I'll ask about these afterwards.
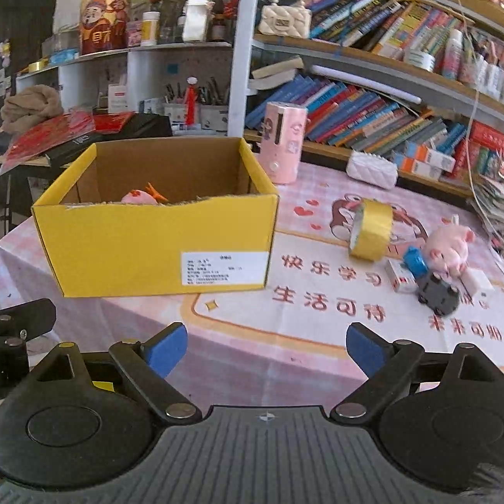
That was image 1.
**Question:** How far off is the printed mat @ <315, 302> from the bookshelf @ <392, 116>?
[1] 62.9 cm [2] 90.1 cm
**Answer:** [1] 62.9 cm

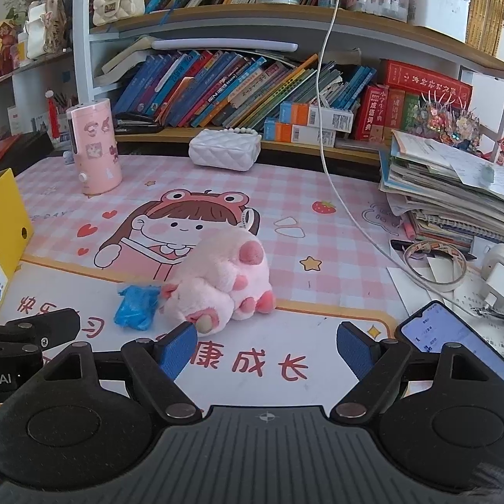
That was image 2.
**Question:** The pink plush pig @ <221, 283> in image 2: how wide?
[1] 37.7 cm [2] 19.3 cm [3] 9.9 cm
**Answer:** [3] 9.9 cm

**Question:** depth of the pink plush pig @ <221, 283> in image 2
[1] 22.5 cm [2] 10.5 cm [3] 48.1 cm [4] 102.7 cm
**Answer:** [1] 22.5 cm

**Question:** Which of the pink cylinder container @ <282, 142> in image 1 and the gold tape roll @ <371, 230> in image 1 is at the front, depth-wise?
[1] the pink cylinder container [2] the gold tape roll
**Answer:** [2] the gold tape roll

